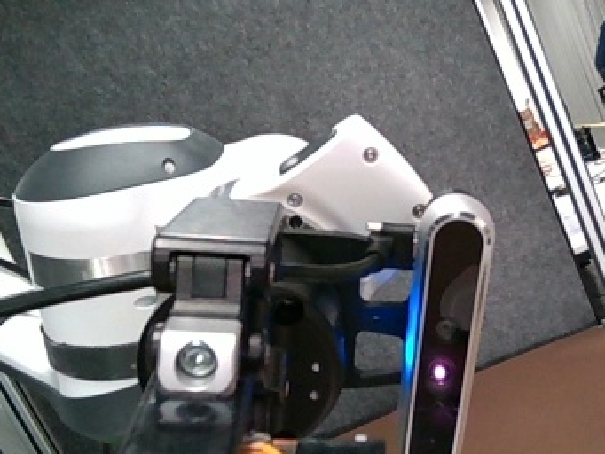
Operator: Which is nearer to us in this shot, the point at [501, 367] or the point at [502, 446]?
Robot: the point at [502, 446]
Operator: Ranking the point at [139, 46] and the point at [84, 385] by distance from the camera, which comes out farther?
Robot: the point at [139, 46]
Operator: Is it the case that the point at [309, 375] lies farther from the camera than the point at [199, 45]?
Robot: no
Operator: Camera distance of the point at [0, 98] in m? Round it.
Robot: approx. 1.4 m
